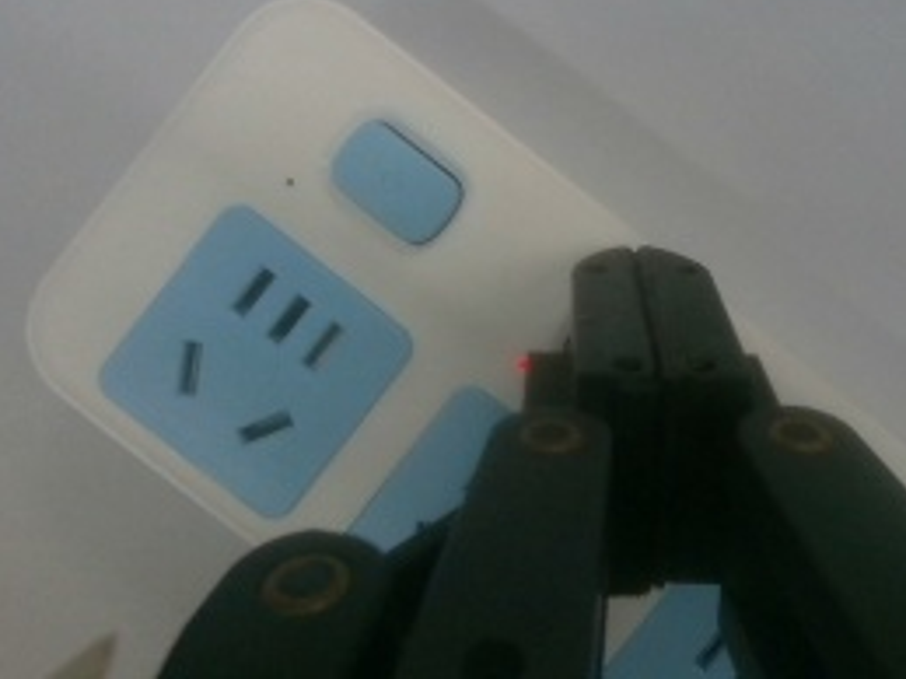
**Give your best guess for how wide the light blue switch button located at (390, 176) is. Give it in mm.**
about 12 mm

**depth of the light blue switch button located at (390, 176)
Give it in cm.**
about 10.4 cm

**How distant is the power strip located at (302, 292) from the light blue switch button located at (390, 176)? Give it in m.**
about 0.021 m

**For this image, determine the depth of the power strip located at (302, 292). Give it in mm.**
about 106 mm

